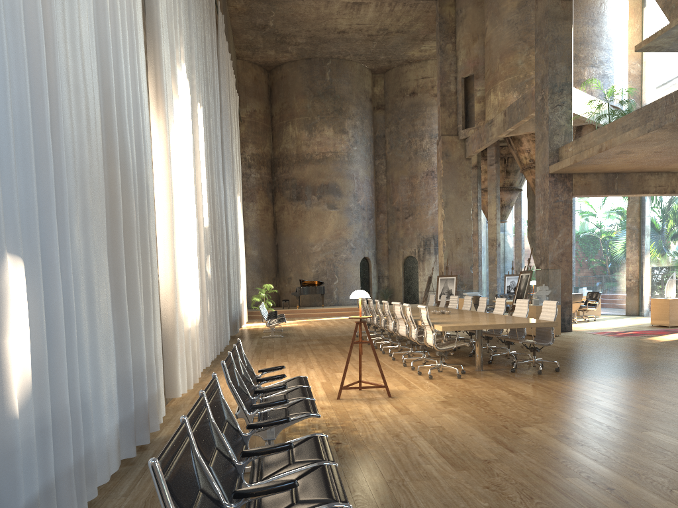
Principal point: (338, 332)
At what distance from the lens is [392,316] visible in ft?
36.0

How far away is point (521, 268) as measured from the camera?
991 inches

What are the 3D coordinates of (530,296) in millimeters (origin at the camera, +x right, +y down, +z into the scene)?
(17042, -3199, 51733)

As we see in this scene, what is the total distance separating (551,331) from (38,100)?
279 inches

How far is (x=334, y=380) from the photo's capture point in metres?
8.24

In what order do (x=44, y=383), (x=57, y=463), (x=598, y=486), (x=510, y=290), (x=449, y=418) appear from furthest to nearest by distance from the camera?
(x=510, y=290)
(x=449, y=418)
(x=598, y=486)
(x=57, y=463)
(x=44, y=383)

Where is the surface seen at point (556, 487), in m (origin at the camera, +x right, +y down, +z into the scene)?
(1.41, 1.01, 3.77)

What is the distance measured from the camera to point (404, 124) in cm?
2761

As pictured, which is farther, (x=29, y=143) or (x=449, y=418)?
(x=449, y=418)

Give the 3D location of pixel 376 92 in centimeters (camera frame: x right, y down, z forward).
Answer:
(184, -1177, 2855)

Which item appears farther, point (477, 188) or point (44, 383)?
point (477, 188)

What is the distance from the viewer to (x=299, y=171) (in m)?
26.9

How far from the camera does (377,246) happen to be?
95.4 feet

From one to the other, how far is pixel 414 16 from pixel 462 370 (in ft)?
62.2

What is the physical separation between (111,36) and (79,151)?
1435 mm

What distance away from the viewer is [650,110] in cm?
1057

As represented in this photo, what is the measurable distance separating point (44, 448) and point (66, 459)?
23cm

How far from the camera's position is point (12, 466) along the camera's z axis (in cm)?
249

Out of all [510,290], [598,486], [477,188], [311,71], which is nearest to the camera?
[598,486]

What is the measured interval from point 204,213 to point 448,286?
11284 millimetres

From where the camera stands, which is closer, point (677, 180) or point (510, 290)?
point (677, 180)

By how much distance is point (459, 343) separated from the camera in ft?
26.9

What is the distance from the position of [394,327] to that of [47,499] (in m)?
9.32
